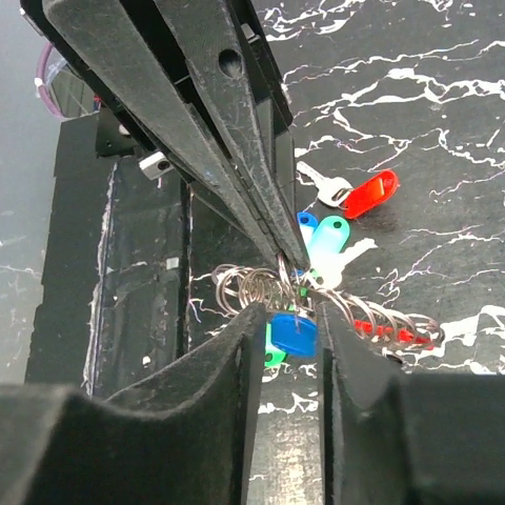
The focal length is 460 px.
Plotting raw top-origin pixel (x, y) centers on a standard y-up chart, which point sits nearer the chart's bottom, the blue plastic cap at (294, 335) or the red plastic cap at (371, 192)?

the red plastic cap

A robot reported the blue plastic cap at (294, 335) as the less distant object compared with the red plastic cap at (371, 192). Was that report accurate?

yes

Setting something down next to the red plastic cap at (371, 192) but not between the red plastic cap at (371, 192) and the blue plastic cap at (294, 335), which side of the red plastic cap at (371, 192) should it go, right or left?

right

Suppose a robot must pull the pale teal-capped key at (329, 237), not push it, so it lines up with the image centre. Which side of the pale teal-capped key at (329, 237) should the gripper hold, left or right?

left

One person says the blue plastic cap at (294, 335) is left of the red plastic cap at (371, 192) in the camera view; another says right. Which word did the correct person use: left or right?

left

